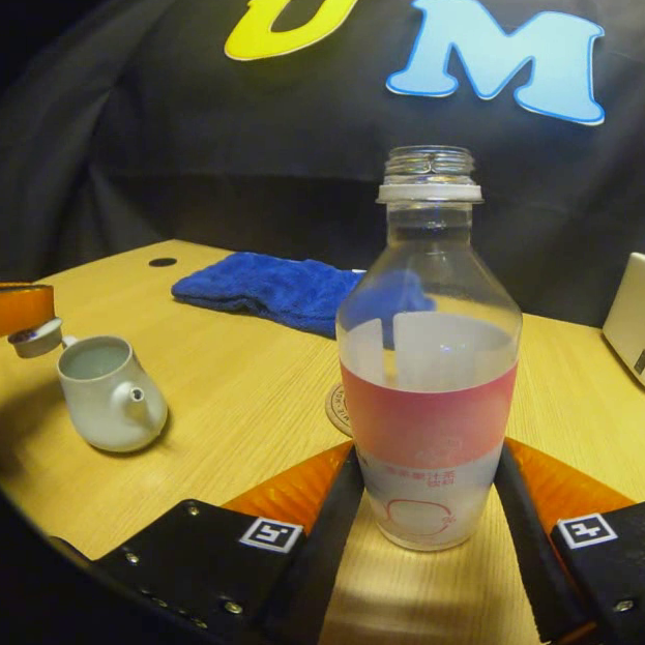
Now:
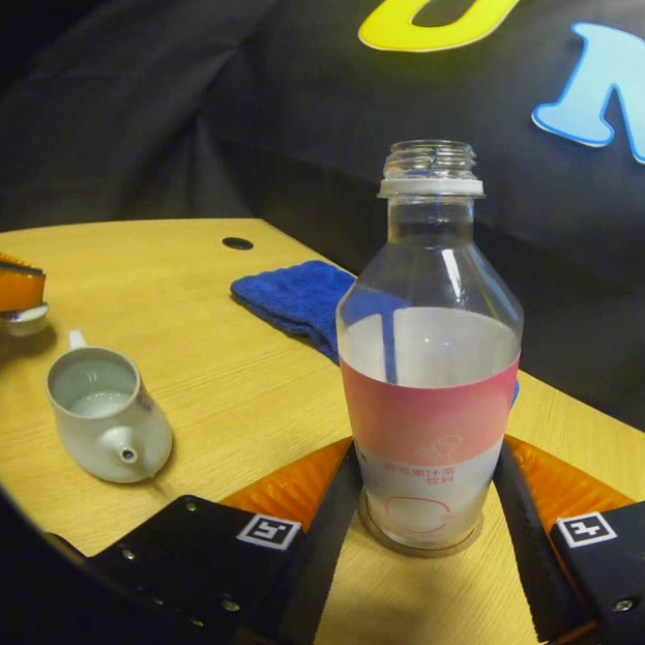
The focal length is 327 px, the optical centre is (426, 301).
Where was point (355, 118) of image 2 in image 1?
[234, 124]
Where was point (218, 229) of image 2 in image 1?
[140, 256]
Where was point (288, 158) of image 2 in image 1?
[184, 175]
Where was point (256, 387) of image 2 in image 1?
[220, 352]
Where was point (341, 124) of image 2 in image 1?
[223, 133]
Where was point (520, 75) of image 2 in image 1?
[371, 53]
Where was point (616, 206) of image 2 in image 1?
[472, 140]
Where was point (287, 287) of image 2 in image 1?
[218, 276]
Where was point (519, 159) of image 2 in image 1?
[383, 123]
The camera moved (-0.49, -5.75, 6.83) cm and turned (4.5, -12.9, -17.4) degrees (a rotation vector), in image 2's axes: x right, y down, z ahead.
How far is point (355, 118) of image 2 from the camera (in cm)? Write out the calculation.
Match in image 1: (234, 124)
Lens distortion: too large to triangulate
Estimated depth ≈ 49.8 cm
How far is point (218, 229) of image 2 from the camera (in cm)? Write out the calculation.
Match in image 1: (140, 256)
Lens distortion: too large to triangulate
Estimated depth ≈ 58.5 cm
